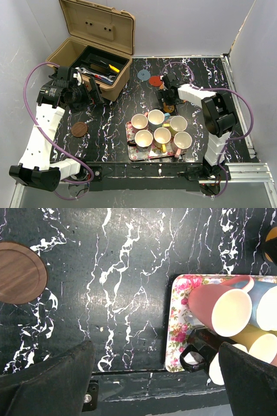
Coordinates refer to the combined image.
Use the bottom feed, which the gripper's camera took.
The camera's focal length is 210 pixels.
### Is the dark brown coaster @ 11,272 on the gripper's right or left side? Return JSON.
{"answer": "left"}

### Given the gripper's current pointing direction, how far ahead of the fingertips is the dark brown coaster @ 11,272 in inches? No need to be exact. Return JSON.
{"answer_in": 6}

